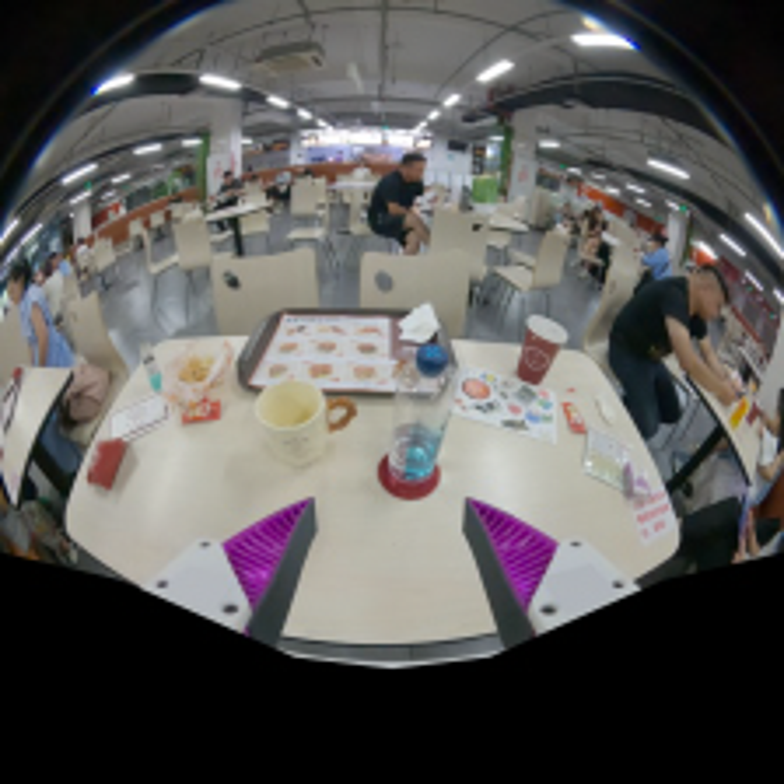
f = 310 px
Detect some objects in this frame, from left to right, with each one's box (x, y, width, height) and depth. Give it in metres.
- beige chair: [140, 231, 38, 98], 2.016 m
- food basket: [164, 340, 70, 70], 0.507 m
- red sauce packet: [182, 399, 38, 25], 0.479 m
- beige chair: [210, 248, 108, 88], 0.822 m
- colorful printed paper: [252, 315, 144, 77], 0.623 m
- cream mug: [256, 382, 101, 84], 0.444 m
- beige chair: [360, 248, 109, 92], 0.831 m
- red round coaster: [378, 455, 63, 45], 0.412 m
- clear plastic bottle: [388, 343, 67, 140], 0.286 m
- white crumpled napkin: [399, 304, 42, 39], 0.678 m
- beige chair: [430, 206, 60, 88], 1.582 m
- colorful printed paper: [455, 368, 101, 76], 0.555 m
- beige chair: [494, 231, 73, 95], 1.742 m
- red paper cup: [518, 315, 49, 70], 0.519 m
- red small box: [564, 402, 24, 32], 0.544 m
- beige chair: [584, 262, 53, 120], 1.187 m

